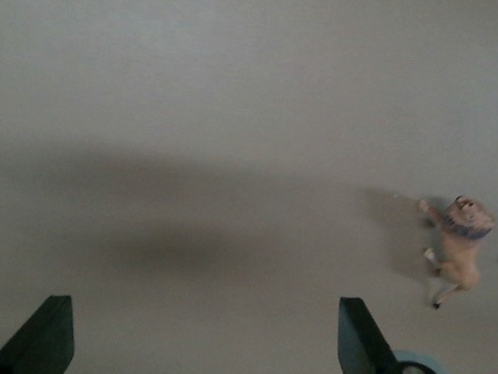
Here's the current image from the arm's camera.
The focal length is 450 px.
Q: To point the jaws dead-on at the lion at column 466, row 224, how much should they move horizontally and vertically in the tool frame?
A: 214 millimetres to the right, 36 millimetres down.
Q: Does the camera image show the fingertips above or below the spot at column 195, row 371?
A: Above.
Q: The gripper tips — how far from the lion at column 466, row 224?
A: 317 millimetres.
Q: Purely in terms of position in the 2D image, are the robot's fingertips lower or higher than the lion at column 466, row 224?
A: Lower.
